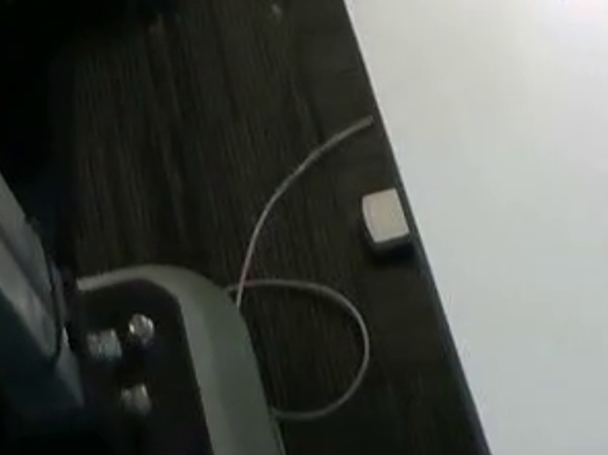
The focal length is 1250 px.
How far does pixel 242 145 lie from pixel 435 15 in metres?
0.995

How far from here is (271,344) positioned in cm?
137.8

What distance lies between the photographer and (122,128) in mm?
1545

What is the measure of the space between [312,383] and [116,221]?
0.318 m

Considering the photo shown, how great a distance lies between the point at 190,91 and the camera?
156.0 cm

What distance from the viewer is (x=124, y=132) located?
1.541 meters

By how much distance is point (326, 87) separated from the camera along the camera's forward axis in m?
1.541

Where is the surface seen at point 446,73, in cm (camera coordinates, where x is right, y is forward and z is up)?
(5.8, 51.6, 6.2)

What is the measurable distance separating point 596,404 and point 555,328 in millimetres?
33

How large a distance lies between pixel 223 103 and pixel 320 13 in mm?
170

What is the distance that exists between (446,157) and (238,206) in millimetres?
988

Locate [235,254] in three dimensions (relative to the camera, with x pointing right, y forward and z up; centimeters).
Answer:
(-7.8, 144.7, -3.1)

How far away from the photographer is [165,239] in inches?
57.74

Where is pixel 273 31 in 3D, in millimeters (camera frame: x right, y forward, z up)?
(-38, 1588, 240)

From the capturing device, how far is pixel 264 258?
1.424m

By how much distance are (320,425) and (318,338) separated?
4.10 inches

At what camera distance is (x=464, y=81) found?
51.3 cm

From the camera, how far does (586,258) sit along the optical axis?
18.57 inches
